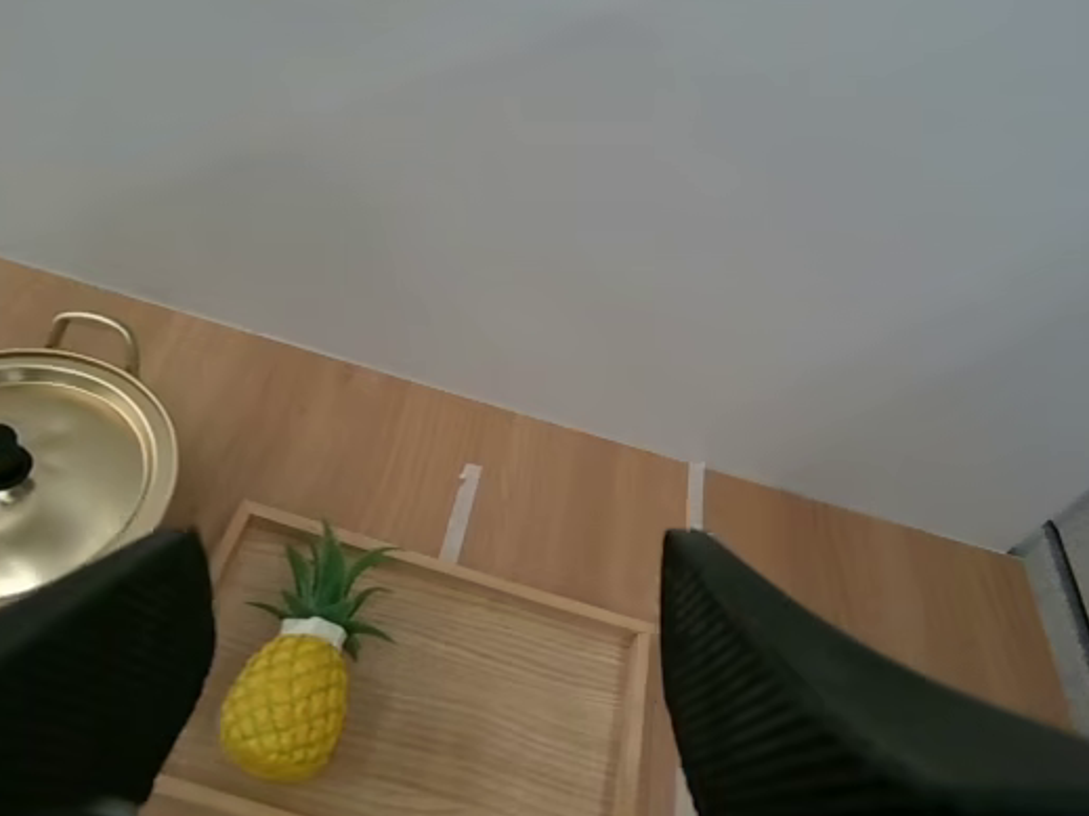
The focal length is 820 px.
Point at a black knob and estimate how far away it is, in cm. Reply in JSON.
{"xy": [3, 466], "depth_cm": 40.0}
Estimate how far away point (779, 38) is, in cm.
38.9
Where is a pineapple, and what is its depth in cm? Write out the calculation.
Location: (282, 718)
Edges: (246, 770), (349, 564)
Apparent size = √((349 - 246)² + (770 - 564)²) = 230 px
Real size ≈ 10.9 cm
Depth = focal length × real size / apparent size = 820 × 10.9 / 230 = 38.9 cm
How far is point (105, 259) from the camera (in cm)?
58.4
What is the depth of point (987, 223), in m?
0.437
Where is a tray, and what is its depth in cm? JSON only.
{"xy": [496, 720], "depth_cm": 45.0}
